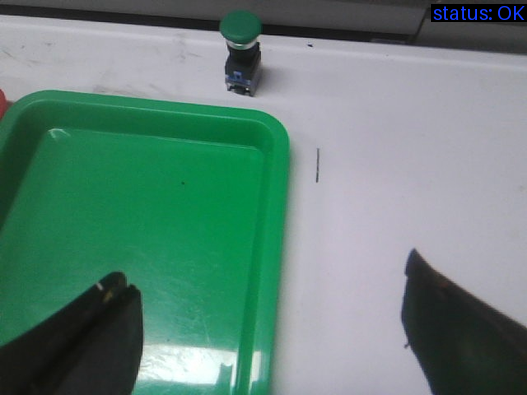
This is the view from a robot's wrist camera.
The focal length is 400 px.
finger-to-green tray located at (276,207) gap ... 22 cm
